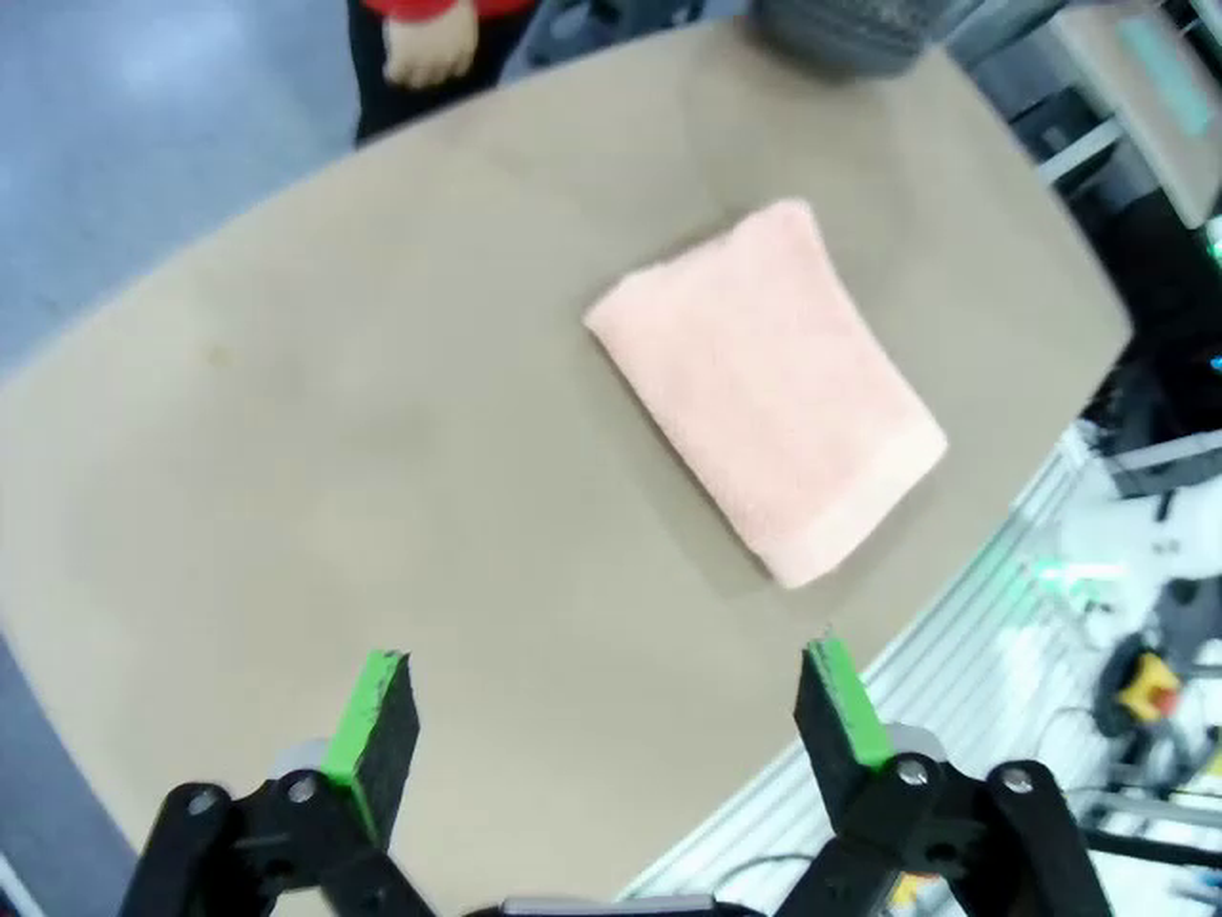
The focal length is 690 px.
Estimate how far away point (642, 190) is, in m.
0.573
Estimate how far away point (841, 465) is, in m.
0.495
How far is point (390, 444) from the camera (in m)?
0.475
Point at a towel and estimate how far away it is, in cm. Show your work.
Pixel: (768, 383)
Opposite edges: (688, 253), (880, 522)
Span in the image = sqrt((880 - 688)^2 + (522 - 253)^2) = 330 px
Physical span ≈ 24.8 cm
Distance = focal length * physical span / span in the image = 690 * 24.8 / 330 = 51.9 cm
